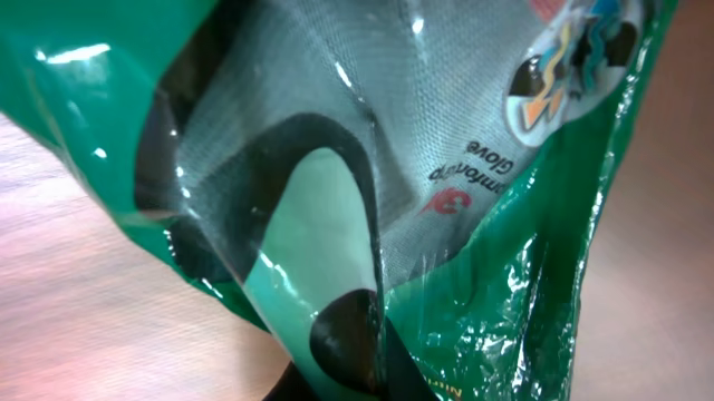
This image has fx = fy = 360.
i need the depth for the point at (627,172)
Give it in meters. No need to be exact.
0.15

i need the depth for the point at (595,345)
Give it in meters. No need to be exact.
0.18

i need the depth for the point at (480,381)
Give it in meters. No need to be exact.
0.16

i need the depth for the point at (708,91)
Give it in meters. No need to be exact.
0.14

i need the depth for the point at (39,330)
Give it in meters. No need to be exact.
0.14

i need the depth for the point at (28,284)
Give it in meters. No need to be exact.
0.13

